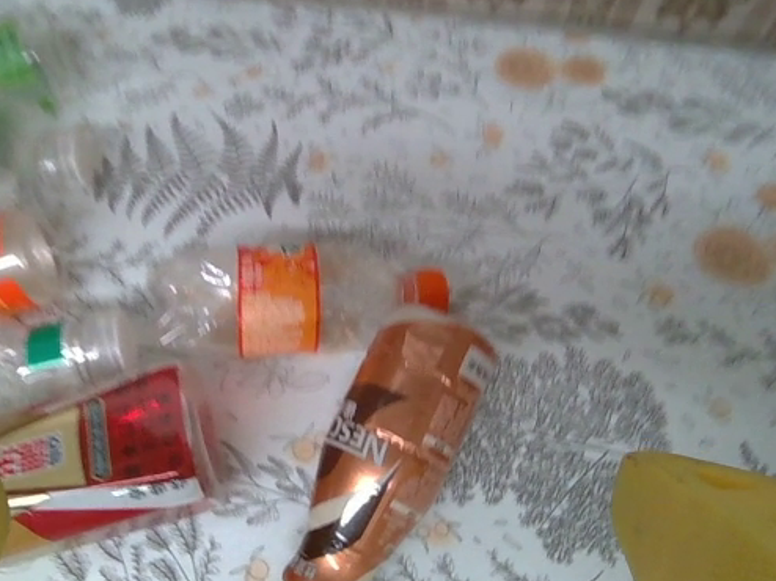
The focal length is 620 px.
### Imagine showing someone this image flipped left-to-right; which object would they see farther right, the orange-brown label @ (278, 277) or the brown-labelled bottle @ (401, 424)?
a. the orange-brown label
b. the brown-labelled bottle
a

### From the camera's view, can you rule out the brown-labelled bottle @ (401, 424) being to the right of the orange-brown label @ (278, 277)?
a. yes
b. no
b

### If the image is revealed gradually from the bottom up, which of the brown-labelled bottle @ (401, 424) or the orange-brown label @ (278, 277) appears first?
a. the brown-labelled bottle
b. the orange-brown label
a

### In top-left-origin pixel coordinates, would checking whether the y of the orange-brown label @ (278, 277) exceeds the y of the brown-labelled bottle @ (401, 424) return true?
a. yes
b. no
b

